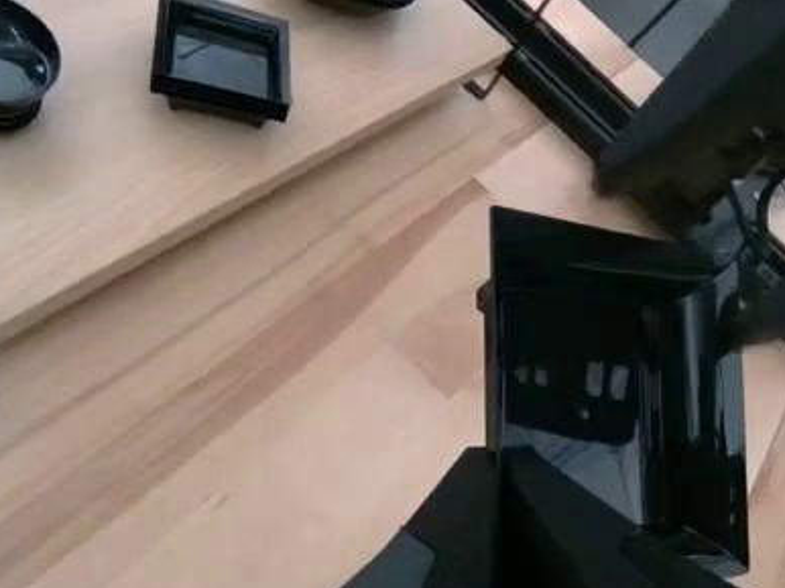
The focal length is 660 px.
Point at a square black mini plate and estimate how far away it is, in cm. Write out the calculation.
Pixel: (222, 66)
Edge pixels: (156, 53), (289, 67)
Apparent size = √((289 - 156)² + (67 - 53)²) = 134 px
Real size ≈ 6.1 cm
Distance from the camera = focal length × real size / apparent size = 660 × 6.1 / 134 = 30.0 cm
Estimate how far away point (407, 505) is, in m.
0.325
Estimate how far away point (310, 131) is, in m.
0.349
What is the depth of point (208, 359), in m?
0.317
